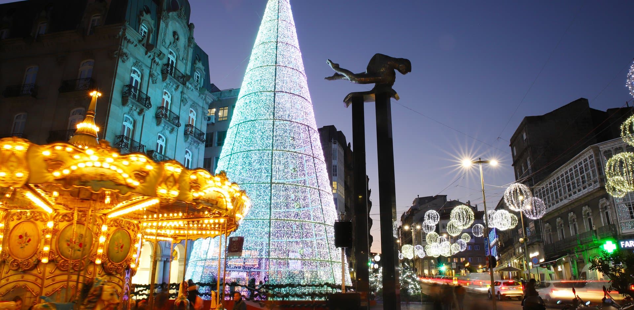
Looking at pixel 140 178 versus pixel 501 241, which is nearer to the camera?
pixel 140 178

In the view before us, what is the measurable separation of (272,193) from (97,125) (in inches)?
421

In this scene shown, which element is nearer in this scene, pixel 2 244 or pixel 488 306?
pixel 2 244

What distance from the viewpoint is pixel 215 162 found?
35375mm

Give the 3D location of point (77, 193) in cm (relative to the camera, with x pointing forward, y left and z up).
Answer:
(1077, 613, -99)

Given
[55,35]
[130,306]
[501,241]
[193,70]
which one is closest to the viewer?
[130,306]

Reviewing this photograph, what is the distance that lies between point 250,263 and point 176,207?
537 cm

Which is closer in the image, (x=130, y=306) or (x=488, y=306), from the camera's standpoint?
(x=488, y=306)

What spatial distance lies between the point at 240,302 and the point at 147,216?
4.73m

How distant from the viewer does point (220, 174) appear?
1109 centimetres

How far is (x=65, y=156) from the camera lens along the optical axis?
8297 millimetres

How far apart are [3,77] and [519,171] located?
176ft

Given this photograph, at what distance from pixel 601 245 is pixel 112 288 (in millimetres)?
32638

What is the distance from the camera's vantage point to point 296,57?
20.5 meters

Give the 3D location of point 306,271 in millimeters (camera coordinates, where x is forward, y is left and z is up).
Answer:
(17156, 437, -4758)

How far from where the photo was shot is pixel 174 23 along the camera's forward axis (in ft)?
92.9

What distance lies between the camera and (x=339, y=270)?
19016mm

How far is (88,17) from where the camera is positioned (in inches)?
979

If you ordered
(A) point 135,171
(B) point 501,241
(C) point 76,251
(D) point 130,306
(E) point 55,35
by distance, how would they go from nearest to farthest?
(A) point 135,171
(C) point 76,251
(D) point 130,306
(E) point 55,35
(B) point 501,241

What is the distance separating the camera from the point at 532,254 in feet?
159

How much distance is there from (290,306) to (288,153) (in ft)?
21.0

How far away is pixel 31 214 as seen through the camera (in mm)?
10844

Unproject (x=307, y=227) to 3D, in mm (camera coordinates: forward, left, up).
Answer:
(17734, 410, -3068)
